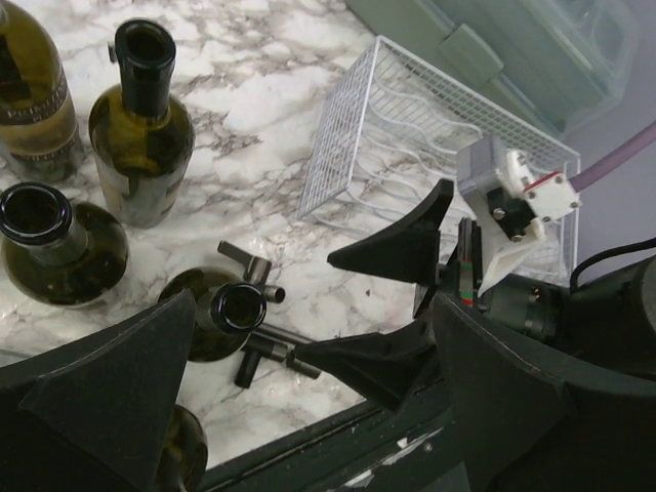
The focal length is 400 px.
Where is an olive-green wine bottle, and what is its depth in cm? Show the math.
Location: (139, 127)
Edges: (90, 134), (187, 113)
Size in pixels = √((187 - 90)² + (134 - 113)²) = 99 px
True size ≈ 6.8 cm
Distance from the camera = focal length × true size / size in pixels = 400 × 6.8 / 99 = 27.5 cm
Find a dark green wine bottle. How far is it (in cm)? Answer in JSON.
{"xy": [65, 248], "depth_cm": 21.0}
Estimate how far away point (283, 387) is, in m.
0.502
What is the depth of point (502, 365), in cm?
8.8
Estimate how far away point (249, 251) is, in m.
0.513
